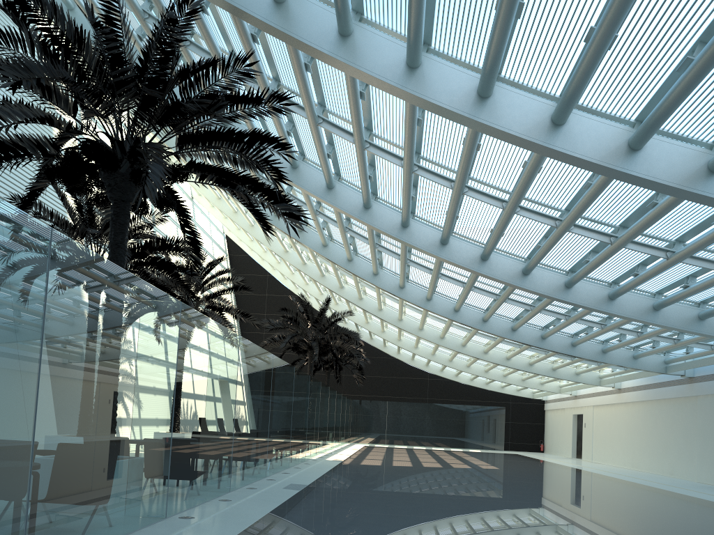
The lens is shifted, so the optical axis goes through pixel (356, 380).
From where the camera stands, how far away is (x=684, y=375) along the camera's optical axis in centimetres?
1898

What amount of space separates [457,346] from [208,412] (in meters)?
17.9

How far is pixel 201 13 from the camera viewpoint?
9.45m

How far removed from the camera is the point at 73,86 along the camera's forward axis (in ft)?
22.9

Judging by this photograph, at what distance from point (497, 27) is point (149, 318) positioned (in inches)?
184

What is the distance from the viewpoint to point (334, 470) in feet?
53.6

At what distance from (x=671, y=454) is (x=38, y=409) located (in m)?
20.3

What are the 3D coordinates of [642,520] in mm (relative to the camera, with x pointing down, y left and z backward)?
(2218, -4513, -9608)

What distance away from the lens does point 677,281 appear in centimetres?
1218

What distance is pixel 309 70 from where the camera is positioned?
9.33m

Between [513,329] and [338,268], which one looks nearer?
[513,329]

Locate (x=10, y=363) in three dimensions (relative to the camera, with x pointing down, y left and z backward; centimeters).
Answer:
(-12, 242, -424)

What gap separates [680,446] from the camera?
19575 mm

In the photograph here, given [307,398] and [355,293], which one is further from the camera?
[355,293]

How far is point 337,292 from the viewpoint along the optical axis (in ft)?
85.0

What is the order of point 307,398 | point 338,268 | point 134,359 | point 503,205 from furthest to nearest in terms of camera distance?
point 338,268 > point 307,398 > point 503,205 > point 134,359

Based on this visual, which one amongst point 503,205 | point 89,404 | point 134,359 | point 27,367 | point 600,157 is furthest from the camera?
point 503,205

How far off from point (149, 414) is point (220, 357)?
2.68 meters

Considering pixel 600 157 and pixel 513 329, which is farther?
pixel 513 329

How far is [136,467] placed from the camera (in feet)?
21.0

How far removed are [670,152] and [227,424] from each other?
7.22 meters

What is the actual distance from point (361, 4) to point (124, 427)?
19.0 feet

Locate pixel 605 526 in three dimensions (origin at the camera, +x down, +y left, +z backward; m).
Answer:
(2.11, -3.58, -8.75)
